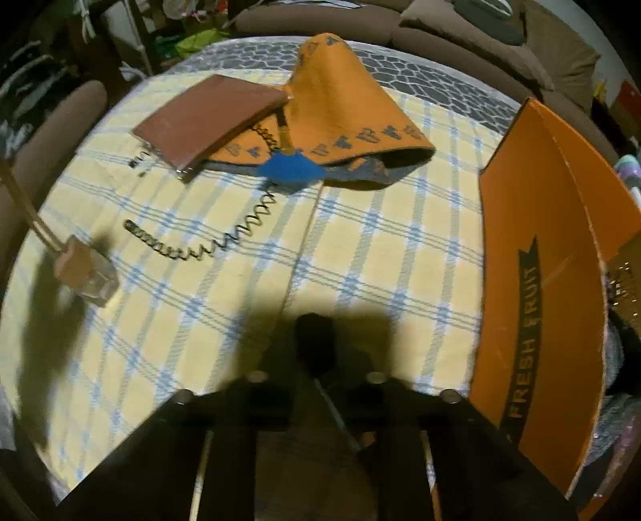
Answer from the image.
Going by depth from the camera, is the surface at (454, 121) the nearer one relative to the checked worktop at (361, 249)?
no

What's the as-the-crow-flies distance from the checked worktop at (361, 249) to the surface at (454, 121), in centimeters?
20.0 cm

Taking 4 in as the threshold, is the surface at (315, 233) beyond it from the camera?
yes

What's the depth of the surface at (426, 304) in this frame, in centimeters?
13.1 cm

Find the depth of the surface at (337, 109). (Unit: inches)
5.8 in

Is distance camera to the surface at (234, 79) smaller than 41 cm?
yes

